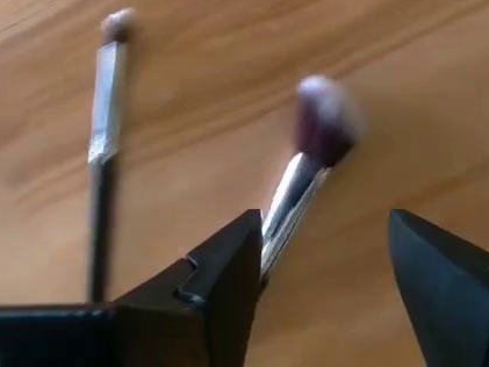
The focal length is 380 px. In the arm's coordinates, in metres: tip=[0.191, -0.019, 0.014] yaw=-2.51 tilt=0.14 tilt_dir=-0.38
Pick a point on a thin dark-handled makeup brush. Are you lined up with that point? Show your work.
Thin dark-handled makeup brush: at (117, 23)
Going straight down, the gripper lands at: (333, 186)
Error right in the image ≈ -0.078 m
Error up in the image ≈ 0.058 m
Image right, in the arm's axes = (cos(yaw), sin(yaw)) = (cos(-2.51), sin(-2.51)) = (-0.807, -0.590)
Image up, in the arm's axes = (-sin(yaw), cos(yaw)) = (0.590, -0.807)
Move = error right × image right + error up × image up = -0.078 × (-0.807, -0.590) + 0.058 × (0.590, -0.807) = (0.097, -0.001) m
Goal = tip + move = (0.191, -0.019) + (0.097, -0.001) = (0.288, -0.020) m
Length of the move = √(0.097² + (-0.001)²) = 0.097 m
Lined up (within 0.02 m)? 0.097 ≥ 0.02, so no
